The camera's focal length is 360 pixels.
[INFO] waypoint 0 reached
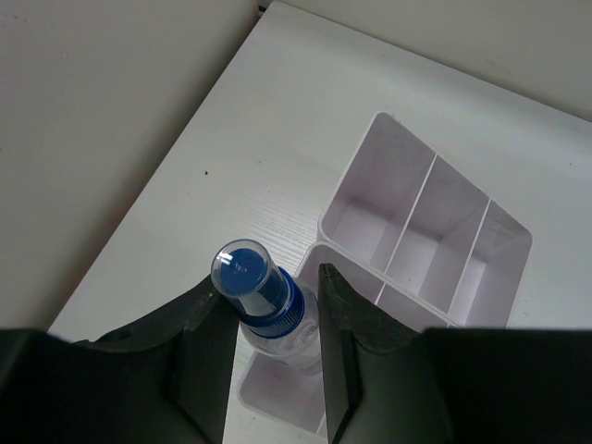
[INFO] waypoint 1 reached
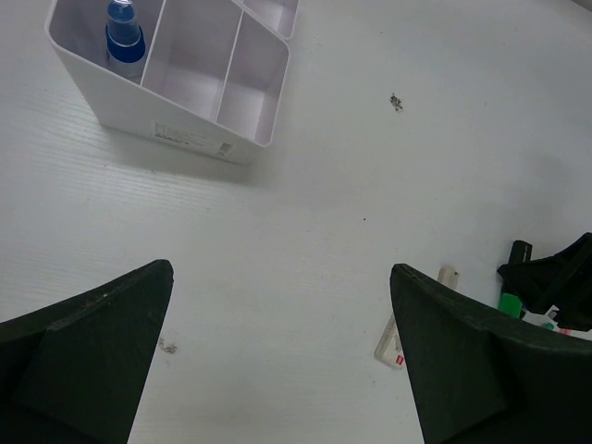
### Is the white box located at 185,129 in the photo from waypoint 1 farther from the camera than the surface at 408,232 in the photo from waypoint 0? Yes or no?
No

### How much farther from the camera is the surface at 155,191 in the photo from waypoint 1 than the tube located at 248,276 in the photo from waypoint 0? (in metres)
0.223 meters

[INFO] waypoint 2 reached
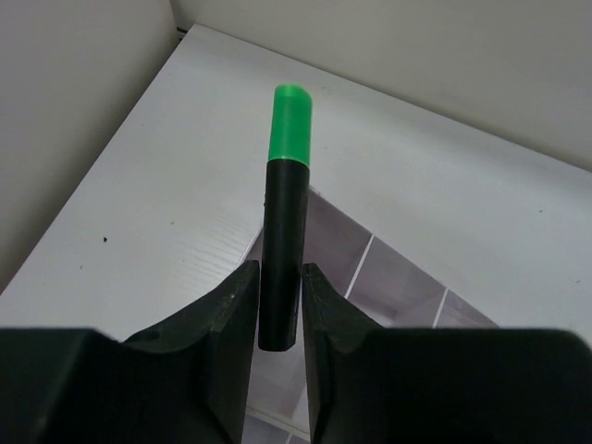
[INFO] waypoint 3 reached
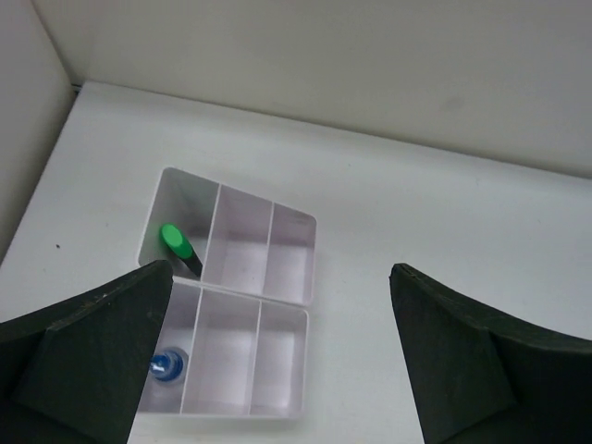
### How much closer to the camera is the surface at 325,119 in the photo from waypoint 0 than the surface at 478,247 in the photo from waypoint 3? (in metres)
0.093 meters

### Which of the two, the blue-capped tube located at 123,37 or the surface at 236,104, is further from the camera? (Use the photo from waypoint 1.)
The surface at 236,104

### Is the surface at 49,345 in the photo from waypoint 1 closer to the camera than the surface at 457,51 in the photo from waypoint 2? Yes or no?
Yes

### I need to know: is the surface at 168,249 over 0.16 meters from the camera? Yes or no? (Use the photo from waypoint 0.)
Yes

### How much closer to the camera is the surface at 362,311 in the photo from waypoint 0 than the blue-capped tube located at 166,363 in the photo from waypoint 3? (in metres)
0.180 meters

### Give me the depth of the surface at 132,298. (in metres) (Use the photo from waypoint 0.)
About 0.331 meters

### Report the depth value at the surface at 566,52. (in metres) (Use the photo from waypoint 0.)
About 0.329 meters

